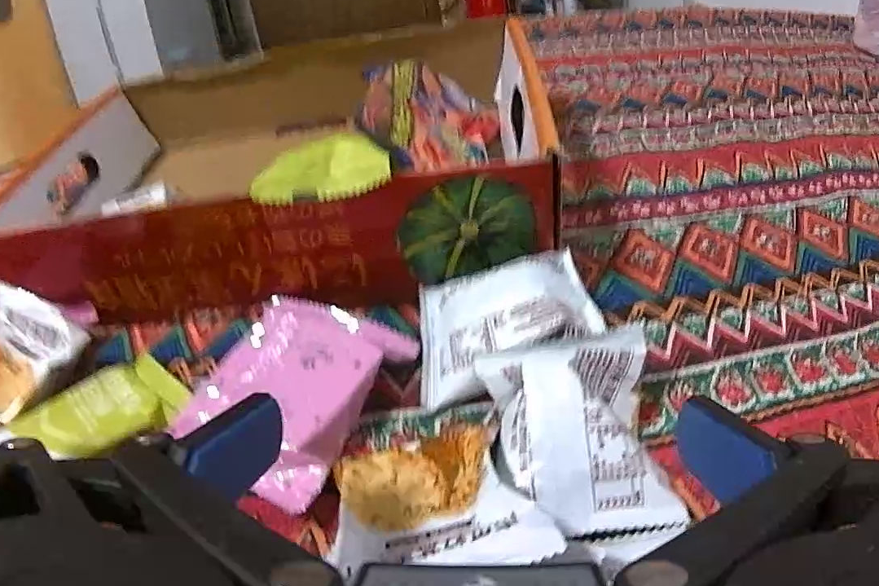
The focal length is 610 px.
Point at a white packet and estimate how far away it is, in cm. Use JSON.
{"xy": [531, 299], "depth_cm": 23.1}
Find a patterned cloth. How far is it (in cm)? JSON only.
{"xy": [835, 254], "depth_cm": 27.7}
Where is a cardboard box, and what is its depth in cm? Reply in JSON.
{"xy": [201, 134], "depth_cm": 45.6}
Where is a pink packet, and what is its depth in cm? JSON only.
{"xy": [309, 354], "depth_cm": 23.0}
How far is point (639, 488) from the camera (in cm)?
17.5
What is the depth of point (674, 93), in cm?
46.0
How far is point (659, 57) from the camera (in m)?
0.53
